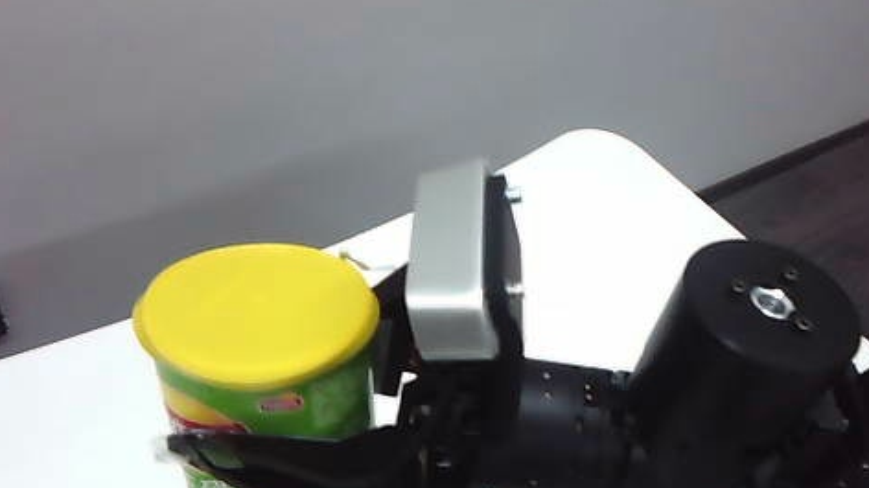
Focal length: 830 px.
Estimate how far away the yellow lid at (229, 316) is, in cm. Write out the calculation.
True size ≈ 7.4 cm
Edge pixels: (133, 316), (376, 316)
Apparent size = 376 − 133 = 243 px
Distance = focal length × true size / apparent size = 830 × 7.4 / 243 = 25.3 cm
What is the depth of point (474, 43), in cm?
102.9
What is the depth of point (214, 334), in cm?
25.9
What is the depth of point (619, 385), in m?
0.30
